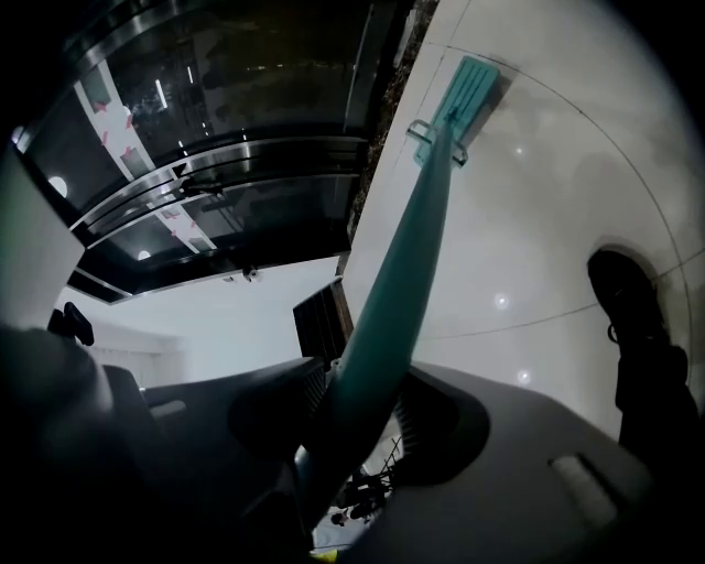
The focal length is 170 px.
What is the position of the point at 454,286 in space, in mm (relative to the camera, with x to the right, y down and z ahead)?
(335, 27, 504)

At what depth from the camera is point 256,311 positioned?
2432 millimetres

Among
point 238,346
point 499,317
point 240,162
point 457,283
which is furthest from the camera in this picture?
point 238,346

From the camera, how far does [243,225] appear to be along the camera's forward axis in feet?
3.619

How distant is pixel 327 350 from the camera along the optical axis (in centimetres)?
230.3

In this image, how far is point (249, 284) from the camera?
64.28 inches

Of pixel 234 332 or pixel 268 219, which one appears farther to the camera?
pixel 234 332

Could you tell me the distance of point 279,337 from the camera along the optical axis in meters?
2.629

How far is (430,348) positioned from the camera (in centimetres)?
67.1

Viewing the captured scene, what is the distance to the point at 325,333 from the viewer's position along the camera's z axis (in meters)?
2.335

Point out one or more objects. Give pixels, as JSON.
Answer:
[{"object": "dark shoe", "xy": [622, 291]}]

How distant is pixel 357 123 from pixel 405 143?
34.6 centimetres

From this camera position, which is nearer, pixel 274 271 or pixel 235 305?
pixel 274 271

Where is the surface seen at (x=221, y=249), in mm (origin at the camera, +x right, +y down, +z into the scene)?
(-1167, -259, 1241)

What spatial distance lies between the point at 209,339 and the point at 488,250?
11.330 feet

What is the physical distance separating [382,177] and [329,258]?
93.7 centimetres

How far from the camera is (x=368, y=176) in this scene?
90.3 centimetres

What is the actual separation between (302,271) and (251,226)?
0.675 m
